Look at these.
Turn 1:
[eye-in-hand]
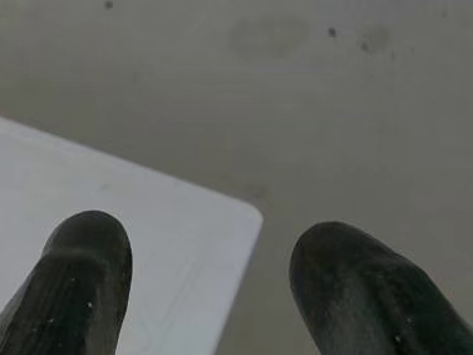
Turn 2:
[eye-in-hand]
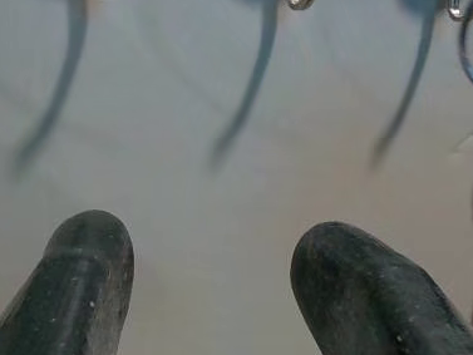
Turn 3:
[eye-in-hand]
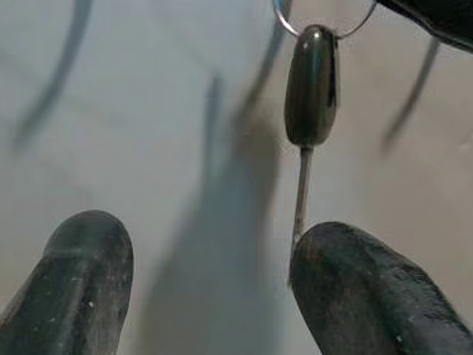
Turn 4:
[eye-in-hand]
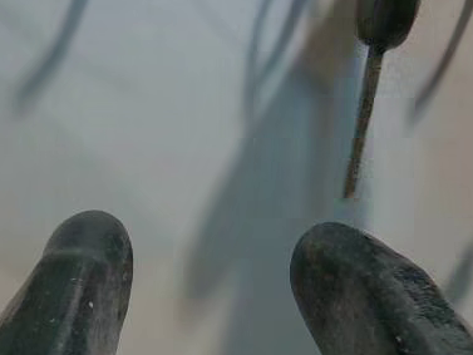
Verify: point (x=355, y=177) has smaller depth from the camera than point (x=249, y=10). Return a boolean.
False
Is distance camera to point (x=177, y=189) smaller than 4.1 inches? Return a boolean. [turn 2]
False
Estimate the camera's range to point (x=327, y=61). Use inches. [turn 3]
The depth is 5.3 inches.
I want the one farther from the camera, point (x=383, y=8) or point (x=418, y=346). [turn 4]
Point (x=383, y=8), it's more distant.
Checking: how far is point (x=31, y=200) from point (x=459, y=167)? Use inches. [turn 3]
Looks like 5.8 inches.
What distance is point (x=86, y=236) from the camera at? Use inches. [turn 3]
Around 3.4 inches.
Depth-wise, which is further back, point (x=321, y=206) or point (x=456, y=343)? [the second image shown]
Point (x=321, y=206) is deeper.
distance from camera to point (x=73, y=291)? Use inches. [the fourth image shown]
I'd say 2.6 inches.
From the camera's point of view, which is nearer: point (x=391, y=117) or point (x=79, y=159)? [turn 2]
Point (x=79, y=159) is closer.
